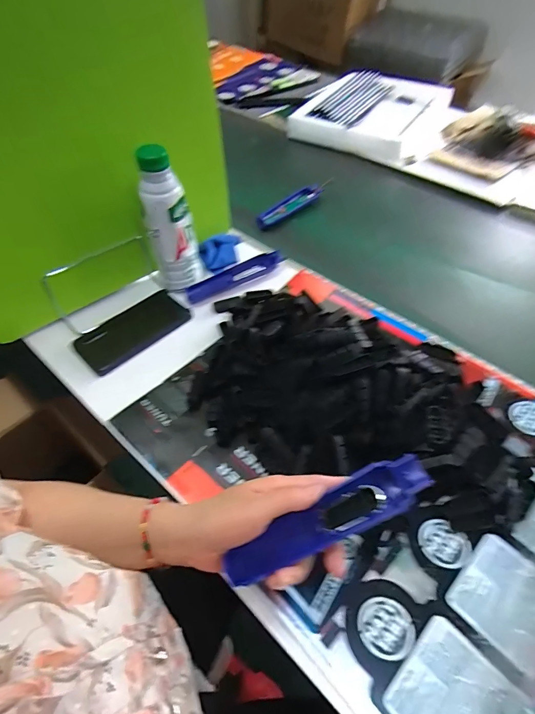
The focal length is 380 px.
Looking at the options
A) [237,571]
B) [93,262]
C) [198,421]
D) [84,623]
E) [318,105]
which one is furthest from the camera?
[318,105]

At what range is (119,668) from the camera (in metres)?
0.232

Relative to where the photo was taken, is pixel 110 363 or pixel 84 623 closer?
pixel 84 623

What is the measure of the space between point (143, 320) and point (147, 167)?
201 millimetres

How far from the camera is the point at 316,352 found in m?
0.440

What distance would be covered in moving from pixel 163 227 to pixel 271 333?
205 millimetres

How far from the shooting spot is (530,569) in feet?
1.135

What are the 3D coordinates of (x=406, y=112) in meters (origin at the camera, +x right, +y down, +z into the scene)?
(0.392, -0.690, 1.084)

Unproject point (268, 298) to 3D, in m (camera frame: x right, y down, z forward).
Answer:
(0.001, -0.085, 0.564)

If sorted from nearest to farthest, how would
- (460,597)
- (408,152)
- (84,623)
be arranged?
1. (84,623)
2. (460,597)
3. (408,152)

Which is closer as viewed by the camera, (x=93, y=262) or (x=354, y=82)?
(x=93, y=262)

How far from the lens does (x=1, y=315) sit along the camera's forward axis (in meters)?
0.501

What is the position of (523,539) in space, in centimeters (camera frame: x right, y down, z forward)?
(24.1, 17.1, 36.2)

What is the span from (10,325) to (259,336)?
1.104 ft

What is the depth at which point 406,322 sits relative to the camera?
1.801ft

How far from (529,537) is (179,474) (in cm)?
34.8

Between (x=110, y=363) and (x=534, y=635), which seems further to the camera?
(x=110, y=363)

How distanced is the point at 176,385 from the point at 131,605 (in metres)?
0.256

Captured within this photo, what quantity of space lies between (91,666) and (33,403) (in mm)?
935

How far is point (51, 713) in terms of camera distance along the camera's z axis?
19.1 cm

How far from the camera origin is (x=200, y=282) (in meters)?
0.593

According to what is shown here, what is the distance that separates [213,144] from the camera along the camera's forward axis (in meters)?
0.702

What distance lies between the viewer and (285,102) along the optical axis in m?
1.179
